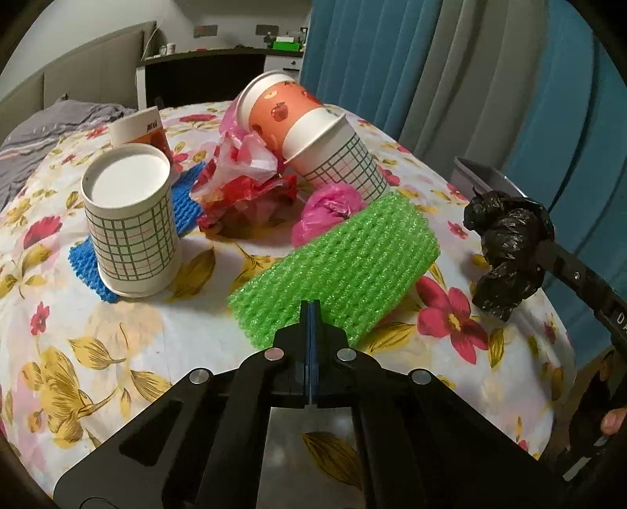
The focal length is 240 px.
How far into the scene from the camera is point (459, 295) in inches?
7.00

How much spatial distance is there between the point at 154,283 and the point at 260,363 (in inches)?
3.87

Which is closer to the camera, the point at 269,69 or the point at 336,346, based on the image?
the point at 336,346

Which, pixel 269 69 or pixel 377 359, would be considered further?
pixel 269 69

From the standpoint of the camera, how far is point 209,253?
165mm

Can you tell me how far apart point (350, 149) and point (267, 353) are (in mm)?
149

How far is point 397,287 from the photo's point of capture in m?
0.125

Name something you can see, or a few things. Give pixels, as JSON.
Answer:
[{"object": "green net", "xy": [340, 266]}]

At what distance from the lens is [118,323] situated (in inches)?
4.34

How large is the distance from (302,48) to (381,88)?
3.350 feet

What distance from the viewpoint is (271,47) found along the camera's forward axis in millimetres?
1201

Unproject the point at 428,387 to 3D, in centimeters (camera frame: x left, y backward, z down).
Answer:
(-3.7, -5.9, 4.3)

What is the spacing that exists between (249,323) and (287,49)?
5.617 feet

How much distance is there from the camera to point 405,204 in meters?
0.130

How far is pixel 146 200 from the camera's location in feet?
0.285

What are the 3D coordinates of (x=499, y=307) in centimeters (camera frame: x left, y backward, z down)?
(-11.7, -11.1, 3.6)

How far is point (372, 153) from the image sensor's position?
35.4cm

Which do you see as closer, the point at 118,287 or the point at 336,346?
the point at 336,346
